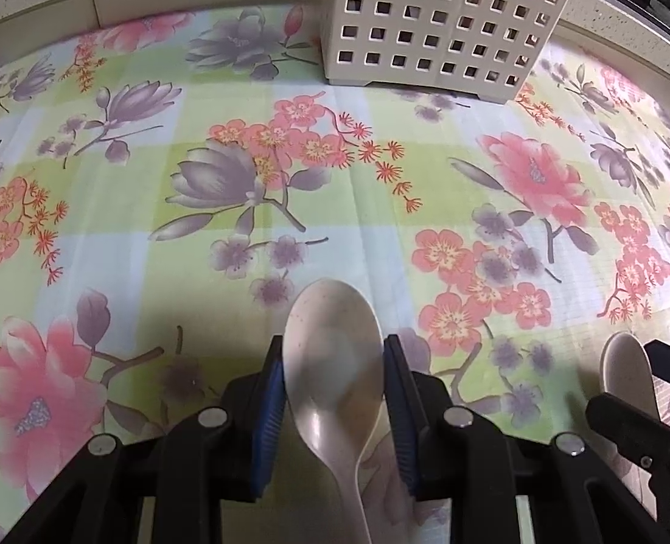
(1) which is nearer, the point at 252,78 or the point at 376,338
Solution: The point at 376,338
(2) Tell me the distance from the viewpoint to the point at 523,453.
Solution: 7.2 cm
(3) So how far away from us is the point at 254,430 in this picture?
Solution: 7.9 cm
(4) Work out which of the point at 285,443 and the point at 387,320 is closer to the camera.
Solution: The point at 285,443
(5) Estimate how far the point at 100,74 lies from the point at 523,453 in the physical scene.
Solution: 32.1 cm
(6) How far is the point at 100,74 from me, looking through this camera?
Solution: 21.1 cm
